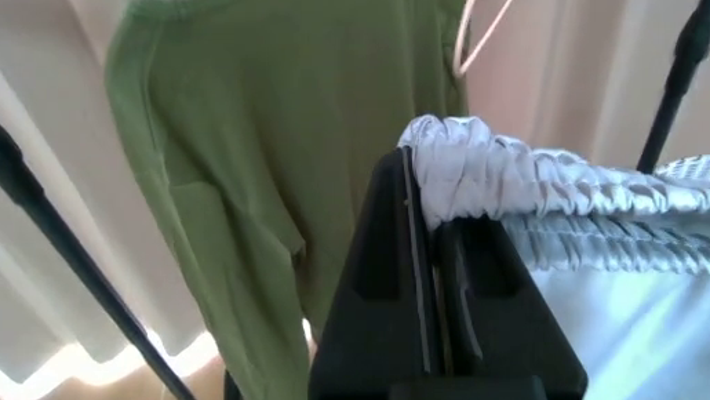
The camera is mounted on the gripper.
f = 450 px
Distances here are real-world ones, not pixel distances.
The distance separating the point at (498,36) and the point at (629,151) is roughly 0.414m.
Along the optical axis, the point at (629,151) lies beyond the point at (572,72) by 0.128m.
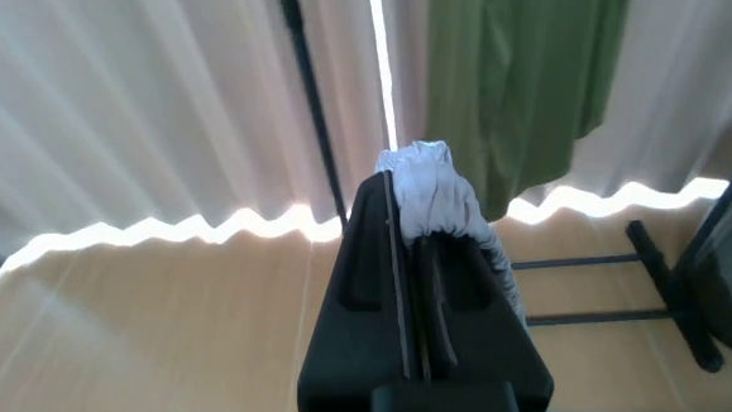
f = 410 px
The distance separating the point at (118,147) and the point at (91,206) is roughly 0.313m.
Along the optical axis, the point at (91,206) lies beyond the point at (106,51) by 0.385m.
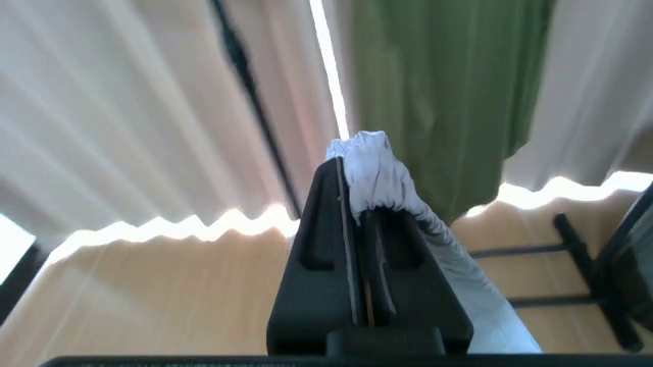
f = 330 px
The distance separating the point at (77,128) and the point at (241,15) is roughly 0.658m.
